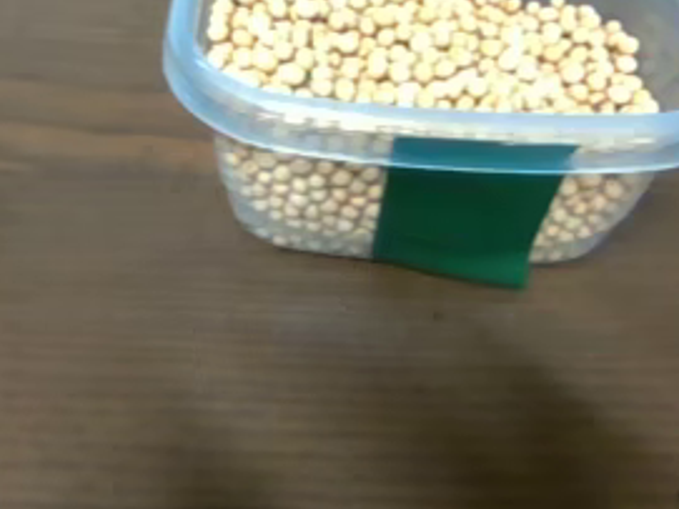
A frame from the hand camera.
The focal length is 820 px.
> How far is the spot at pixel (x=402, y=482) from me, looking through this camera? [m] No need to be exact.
about 0.21 m
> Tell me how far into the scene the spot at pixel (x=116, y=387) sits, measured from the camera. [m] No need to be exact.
about 0.22 m
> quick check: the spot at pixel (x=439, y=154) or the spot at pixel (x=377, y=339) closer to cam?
the spot at pixel (x=439, y=154)
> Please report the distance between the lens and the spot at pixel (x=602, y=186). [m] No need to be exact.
about 0.23 m
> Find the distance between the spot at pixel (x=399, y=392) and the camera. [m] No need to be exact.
about 0.23 m
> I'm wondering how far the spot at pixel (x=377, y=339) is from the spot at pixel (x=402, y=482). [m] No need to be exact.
about 0.04 m
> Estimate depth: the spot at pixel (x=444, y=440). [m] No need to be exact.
about 0.22 m
